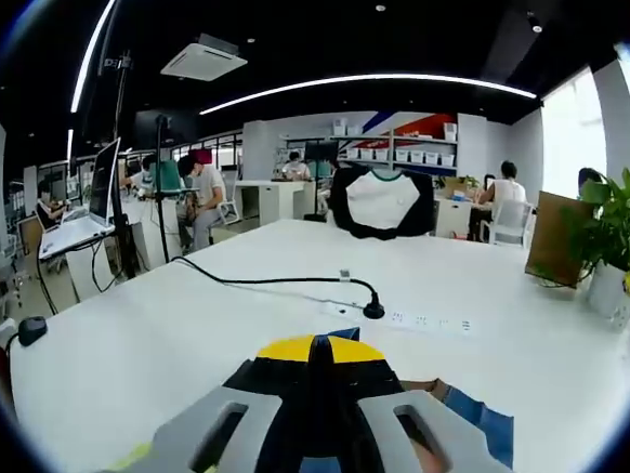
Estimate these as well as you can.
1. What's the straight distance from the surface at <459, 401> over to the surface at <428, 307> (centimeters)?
About 21.9 centimeters.
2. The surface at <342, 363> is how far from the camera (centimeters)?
Its depth is about 8.0 centimeters.
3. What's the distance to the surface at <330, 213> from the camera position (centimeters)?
Approximately 103.0 centimeters.
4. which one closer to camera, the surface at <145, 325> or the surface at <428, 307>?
The surface at <145, 325>, by the look of it.
